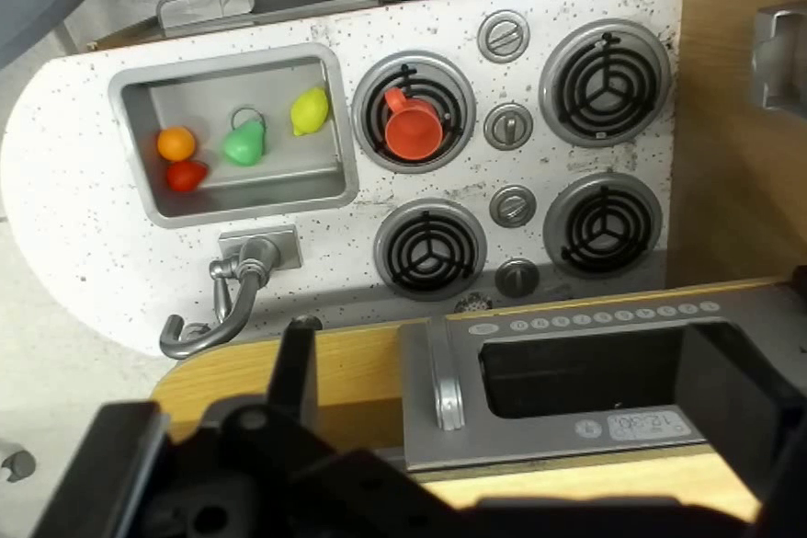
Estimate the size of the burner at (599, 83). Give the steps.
Physical size ≈ 13.1 cm
Opposite edges: (540, 83), (668, 83)
Apparent size = 668 - 540 = 128 px
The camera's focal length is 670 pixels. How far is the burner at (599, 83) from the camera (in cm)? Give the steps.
Distance = focal length · physical size / apparent size = 670 · 13.1 / 128 = 68.6 cm
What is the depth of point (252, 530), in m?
0.115
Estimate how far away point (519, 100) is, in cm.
71.0
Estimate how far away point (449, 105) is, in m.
0.700
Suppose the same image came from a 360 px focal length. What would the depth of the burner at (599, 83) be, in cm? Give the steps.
Distance = focal length · physical size / apparent size = 360 · 13.1 / 128 = 36.8 cm
